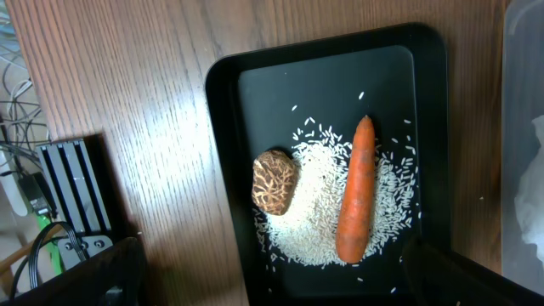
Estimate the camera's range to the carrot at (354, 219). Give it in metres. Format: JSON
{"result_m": 0.249}

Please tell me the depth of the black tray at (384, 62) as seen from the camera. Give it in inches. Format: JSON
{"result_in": 9.3}

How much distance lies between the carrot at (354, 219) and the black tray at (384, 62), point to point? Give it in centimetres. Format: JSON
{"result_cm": 14.1}

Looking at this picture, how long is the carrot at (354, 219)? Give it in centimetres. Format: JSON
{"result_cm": 13.6}

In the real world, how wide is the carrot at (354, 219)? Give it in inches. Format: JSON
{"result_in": 0.9}

